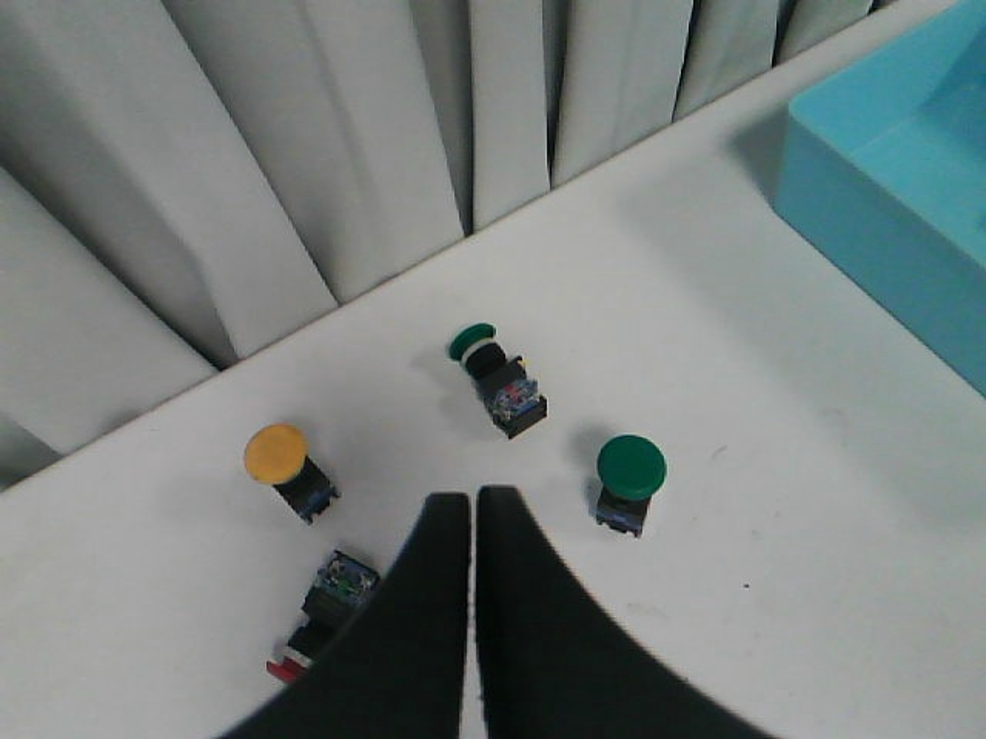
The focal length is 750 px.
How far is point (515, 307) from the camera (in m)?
0.578
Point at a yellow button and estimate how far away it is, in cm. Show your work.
Pixel: (275, 453)
Edges: (245, 454), (305, 454)
Span in the image = 305 − 245 = 60 px
True span ≈ 3.6 cm
Depth = focal length × true span ÷ span in the image = 750 × 3.6 ÷ 60 = 45.0 cm
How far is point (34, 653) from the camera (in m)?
0.485
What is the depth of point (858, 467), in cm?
48.7
